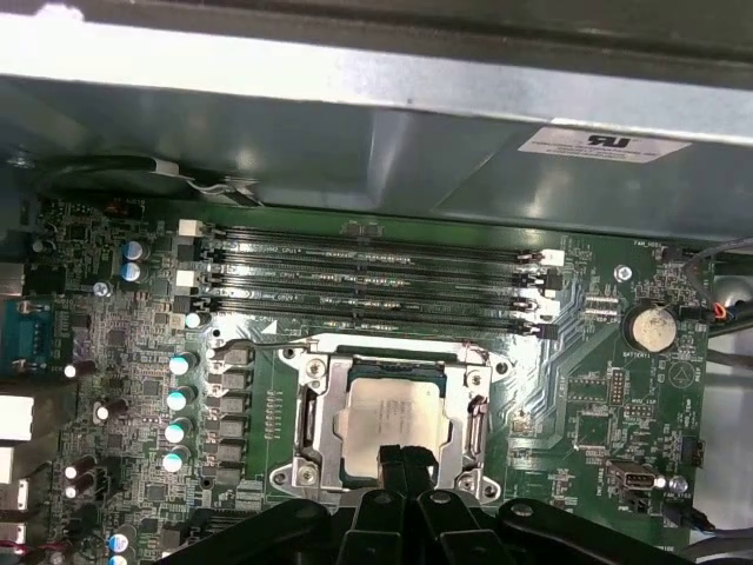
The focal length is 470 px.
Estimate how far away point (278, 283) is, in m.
0.202
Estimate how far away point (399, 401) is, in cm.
19.9
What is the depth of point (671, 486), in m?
0.212
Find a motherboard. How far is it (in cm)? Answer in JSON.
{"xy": [241, 352], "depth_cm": 19.9}
